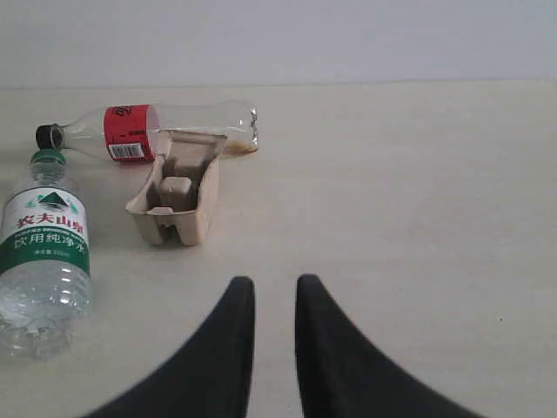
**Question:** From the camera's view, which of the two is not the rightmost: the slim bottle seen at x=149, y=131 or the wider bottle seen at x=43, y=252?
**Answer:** the wider bottle

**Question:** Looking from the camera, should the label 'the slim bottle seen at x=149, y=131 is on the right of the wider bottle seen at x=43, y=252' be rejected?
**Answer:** no

